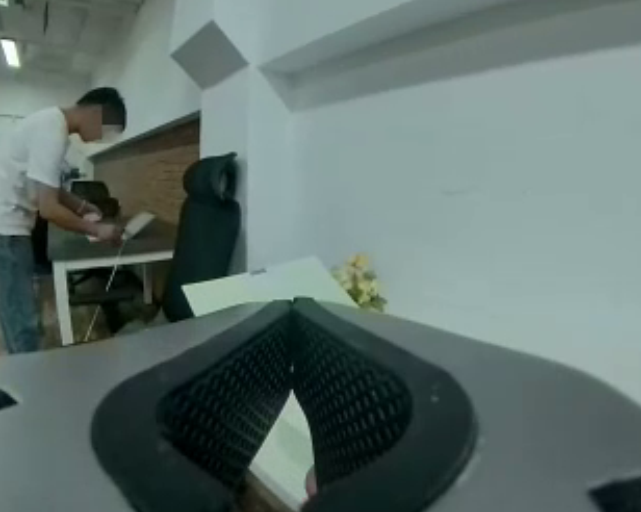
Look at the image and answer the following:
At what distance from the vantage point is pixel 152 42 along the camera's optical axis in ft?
5.912

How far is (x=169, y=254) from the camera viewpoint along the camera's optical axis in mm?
1437

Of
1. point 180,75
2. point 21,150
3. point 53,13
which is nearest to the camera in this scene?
point 21,150

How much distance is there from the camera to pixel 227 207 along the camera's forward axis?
894 mm

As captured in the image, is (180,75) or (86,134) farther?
(180,75)

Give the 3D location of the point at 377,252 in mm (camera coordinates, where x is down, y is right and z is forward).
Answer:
(-6, 164, 922)

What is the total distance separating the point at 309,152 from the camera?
1038 millimetres

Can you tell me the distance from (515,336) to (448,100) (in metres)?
0.573

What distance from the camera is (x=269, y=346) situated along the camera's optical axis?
10.6cm

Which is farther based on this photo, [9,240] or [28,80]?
[28,80]

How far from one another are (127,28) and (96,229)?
108.11 inches

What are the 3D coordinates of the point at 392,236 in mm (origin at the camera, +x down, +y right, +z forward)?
(-50, 198, 876)

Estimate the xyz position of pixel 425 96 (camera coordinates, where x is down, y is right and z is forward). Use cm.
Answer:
(-39.1, 28.1, 71.8)

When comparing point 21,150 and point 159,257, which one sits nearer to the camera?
point 21,150

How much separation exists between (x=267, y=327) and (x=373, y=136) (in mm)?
844

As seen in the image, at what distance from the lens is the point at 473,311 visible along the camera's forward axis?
0.760 metres

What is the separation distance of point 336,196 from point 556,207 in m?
0.610

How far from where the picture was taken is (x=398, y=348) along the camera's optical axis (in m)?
0.088

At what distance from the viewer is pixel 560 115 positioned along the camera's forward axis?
0.528m

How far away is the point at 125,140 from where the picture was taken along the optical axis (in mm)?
2418

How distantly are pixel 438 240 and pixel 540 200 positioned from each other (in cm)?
25.9

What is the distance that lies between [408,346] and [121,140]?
323.2 cm

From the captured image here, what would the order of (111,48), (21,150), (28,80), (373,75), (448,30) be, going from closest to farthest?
(448,30) < (373,75) < (21,150) < (111,48) < (28,80)
